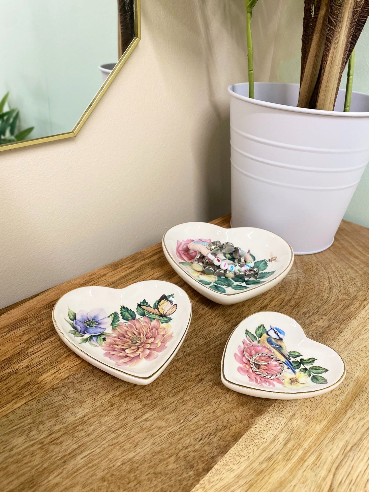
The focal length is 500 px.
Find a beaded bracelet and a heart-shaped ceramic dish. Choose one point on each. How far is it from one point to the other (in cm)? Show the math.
Beaded bracelet: at (220, 265), depth ~ 46.1 cm
Heart-shaped ceramic dish: at (125, 326), depth ~ 40.9 cm
Difference in the image plane ~ 9.4 cm
Depth difference = 46.1 - 40.9 = 5.2 cm
Straight-line distance = sqrt(difference in the image plane**2 + depth difference**2) = sqrt(9.4**2 + 5.2**2) = 10.7 cm
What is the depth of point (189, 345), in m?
0.41
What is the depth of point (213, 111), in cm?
58.2
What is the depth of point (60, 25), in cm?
41.7
